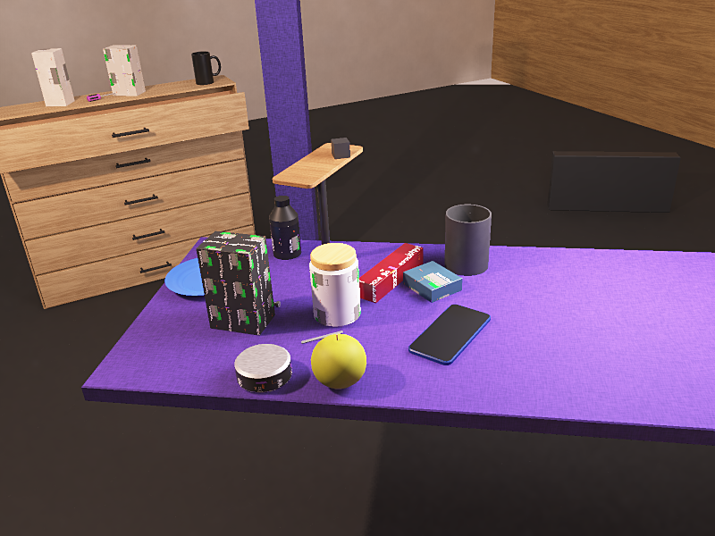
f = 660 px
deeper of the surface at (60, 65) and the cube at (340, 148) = The surface at (60, 65).
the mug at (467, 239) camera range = 4.0 feet.
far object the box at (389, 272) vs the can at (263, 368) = The box.
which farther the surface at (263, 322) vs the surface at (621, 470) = The surface at (621, 470).
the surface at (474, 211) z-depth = 4.2 feet.
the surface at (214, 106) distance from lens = 7.9 feet.
